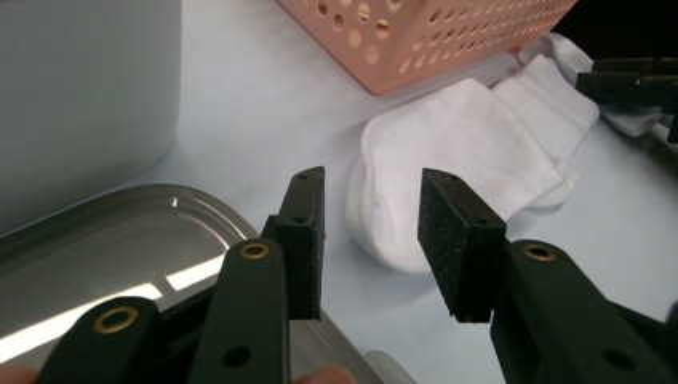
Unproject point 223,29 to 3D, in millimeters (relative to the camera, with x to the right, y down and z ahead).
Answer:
(-68, -95, 201)

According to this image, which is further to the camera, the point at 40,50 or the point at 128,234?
the point at 128,234

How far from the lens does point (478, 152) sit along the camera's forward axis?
7.67 inches

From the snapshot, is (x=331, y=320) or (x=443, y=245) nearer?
(x=443, y=245)

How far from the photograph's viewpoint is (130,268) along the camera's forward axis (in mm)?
111

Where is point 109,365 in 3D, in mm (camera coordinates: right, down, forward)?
(-31, 23, 46)

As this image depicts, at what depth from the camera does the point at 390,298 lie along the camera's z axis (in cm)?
13.8

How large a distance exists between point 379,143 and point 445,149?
0.040 m

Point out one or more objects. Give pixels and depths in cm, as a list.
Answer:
- white sock [456, 151]: 19.1 cm

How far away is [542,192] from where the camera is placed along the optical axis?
18.8 cm

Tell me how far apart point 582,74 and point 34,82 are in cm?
34.3

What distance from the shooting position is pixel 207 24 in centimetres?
19.9

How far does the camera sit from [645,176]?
0.261 m

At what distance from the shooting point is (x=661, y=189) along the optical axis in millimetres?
257

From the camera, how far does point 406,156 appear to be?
6.98 inches

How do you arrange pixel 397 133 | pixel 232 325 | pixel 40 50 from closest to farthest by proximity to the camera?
pixel 232 325, pixel 40 50, pixel 397 133

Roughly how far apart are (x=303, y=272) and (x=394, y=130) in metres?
0.124

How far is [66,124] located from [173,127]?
0.145ft
